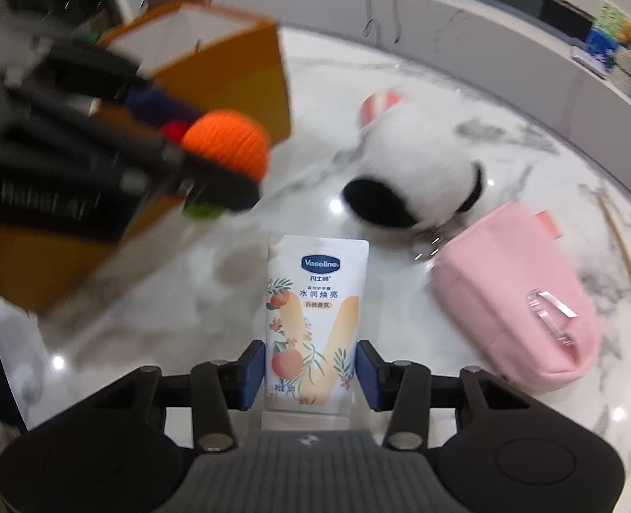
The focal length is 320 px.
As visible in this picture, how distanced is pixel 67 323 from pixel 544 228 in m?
0.369

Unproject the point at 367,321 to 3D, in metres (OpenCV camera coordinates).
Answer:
(0.033, 0.041, 0.199)

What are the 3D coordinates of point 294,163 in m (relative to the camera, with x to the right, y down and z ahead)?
(-0.018, -0.080, 0.270)

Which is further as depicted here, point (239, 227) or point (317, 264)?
point (239, 227)

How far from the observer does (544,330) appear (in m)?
0.140

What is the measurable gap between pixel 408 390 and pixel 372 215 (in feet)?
0.429

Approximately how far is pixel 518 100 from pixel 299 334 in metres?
1.283

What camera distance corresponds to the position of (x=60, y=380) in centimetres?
18.1

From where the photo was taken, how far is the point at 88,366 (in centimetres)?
18.7

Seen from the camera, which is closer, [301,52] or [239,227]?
[239,227]

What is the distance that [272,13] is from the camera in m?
1.339

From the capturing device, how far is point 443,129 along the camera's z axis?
0.192 m

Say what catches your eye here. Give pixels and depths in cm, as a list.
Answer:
- bench (511, 162): 26.6 cm
- hand cream tube (315, 322): 13.5 cm

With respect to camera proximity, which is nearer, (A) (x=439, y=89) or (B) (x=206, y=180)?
(B) (x=206, y=180)

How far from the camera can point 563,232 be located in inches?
8.87

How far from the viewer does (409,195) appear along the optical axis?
0.601ft

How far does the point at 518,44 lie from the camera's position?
77.4 cm

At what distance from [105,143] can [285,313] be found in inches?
3.82
